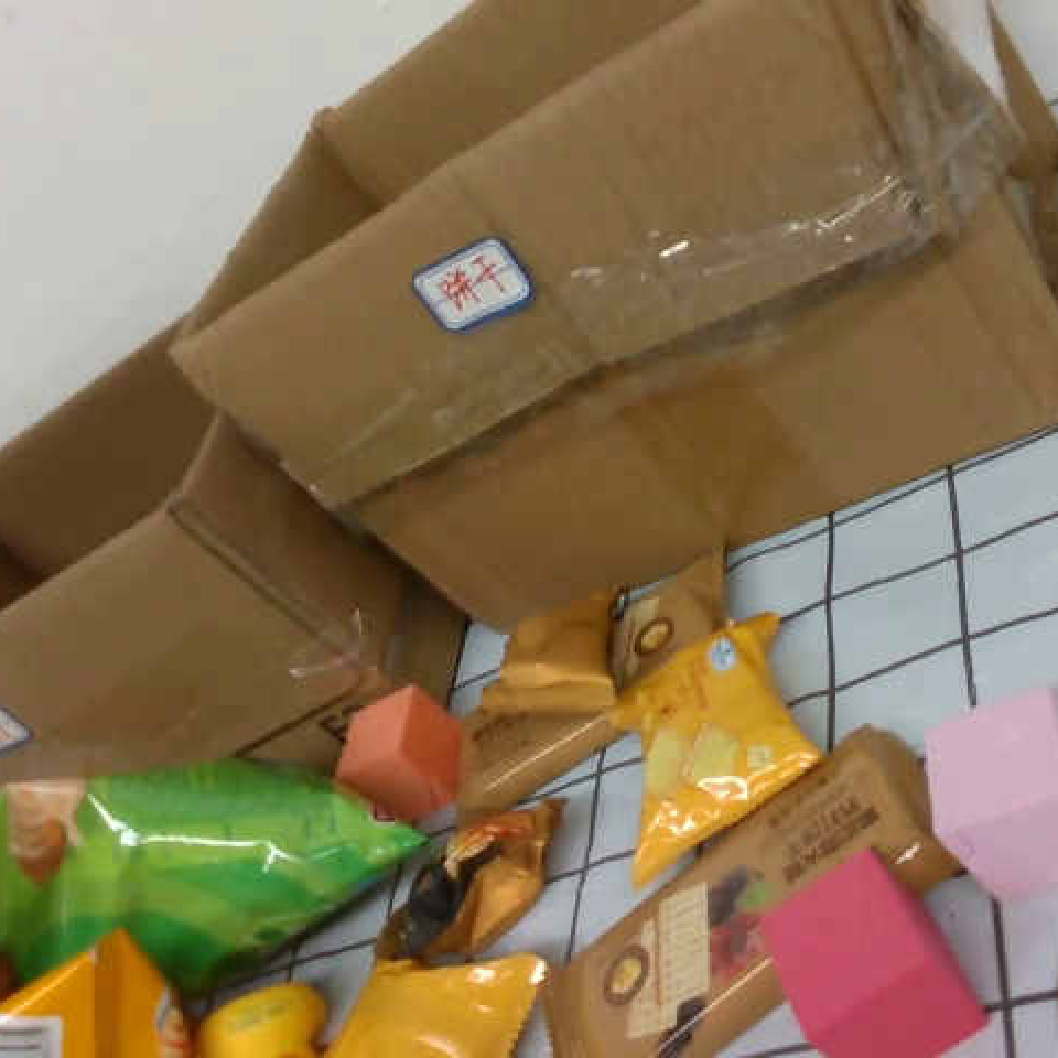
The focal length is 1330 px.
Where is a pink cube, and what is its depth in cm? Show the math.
Position in the image: (1017, 792)
Endpoints: (1016, 695), (1057, 887)
Size in pixels = √((1057 - 1016)² + (887 - 695)²) = 196 px
True size ≈ 5.0 cm
Depth = focal length · true size / size in pixels = 1330 · 5.0 / 196 = 33.9 cm
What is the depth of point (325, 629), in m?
0.526
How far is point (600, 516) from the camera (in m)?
0.514
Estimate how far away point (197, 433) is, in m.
0.707
